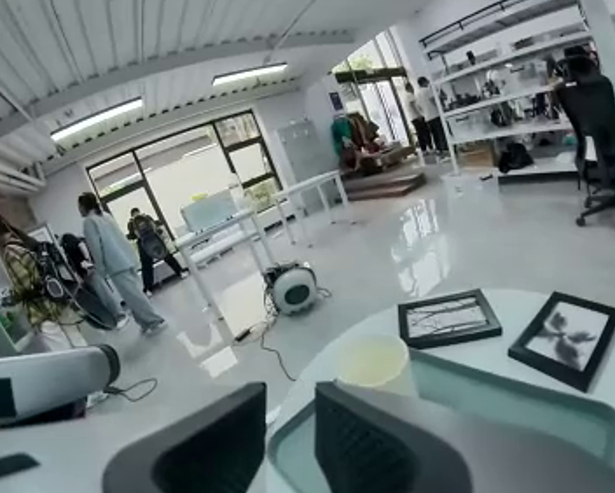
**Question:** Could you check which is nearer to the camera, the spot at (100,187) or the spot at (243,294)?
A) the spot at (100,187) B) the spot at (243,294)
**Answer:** B

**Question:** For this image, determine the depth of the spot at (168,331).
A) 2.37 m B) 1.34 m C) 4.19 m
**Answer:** A

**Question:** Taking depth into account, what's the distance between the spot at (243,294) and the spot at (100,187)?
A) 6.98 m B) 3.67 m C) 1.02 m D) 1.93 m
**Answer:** B

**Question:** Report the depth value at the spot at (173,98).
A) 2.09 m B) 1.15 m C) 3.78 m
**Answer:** C

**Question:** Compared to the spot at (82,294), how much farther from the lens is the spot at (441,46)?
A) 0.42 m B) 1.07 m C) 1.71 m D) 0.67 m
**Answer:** D

